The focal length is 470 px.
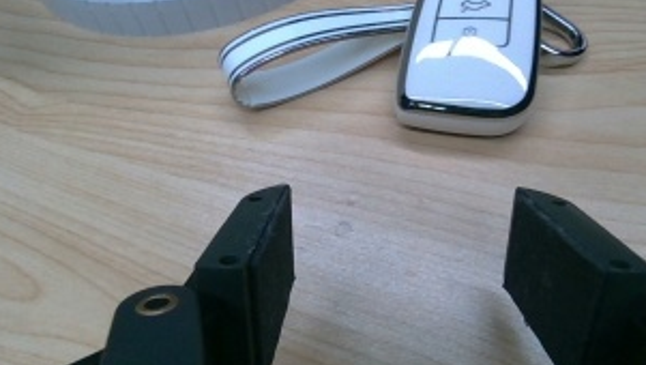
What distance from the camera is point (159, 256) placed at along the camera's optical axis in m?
0.14

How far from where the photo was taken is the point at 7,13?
0.732 feet

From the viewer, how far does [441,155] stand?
5.52 inches

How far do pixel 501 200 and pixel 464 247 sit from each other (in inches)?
0.73

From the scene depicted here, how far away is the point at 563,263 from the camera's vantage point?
74mm

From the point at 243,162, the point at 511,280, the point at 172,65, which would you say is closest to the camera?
the point at 511,280

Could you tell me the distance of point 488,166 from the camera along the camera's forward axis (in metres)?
0.14

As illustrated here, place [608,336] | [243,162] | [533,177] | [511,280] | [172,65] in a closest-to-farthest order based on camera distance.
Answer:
[608,336], [511,280], [533,177], [243,162], [172,65]

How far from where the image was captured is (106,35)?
0.665 feet

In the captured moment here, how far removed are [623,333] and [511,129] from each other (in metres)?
0.08

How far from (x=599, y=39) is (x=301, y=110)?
0.11 m

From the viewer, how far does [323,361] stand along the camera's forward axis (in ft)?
0.36

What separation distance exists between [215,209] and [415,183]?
0.06 m

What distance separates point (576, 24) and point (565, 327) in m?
0.13

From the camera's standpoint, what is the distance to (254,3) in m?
0.19

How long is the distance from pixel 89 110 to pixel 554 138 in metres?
0.16

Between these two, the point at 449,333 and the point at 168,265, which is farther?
the point at 168,265

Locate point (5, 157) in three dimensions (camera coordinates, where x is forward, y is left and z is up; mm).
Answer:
(169, 108, 8)

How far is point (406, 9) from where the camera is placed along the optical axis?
6.51 inches

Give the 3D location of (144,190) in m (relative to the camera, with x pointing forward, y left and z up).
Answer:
(0.151, 0.055, -0.003)

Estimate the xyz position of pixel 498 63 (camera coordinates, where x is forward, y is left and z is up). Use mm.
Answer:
(132, -51, 34)

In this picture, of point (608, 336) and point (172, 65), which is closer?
point (608, 336)
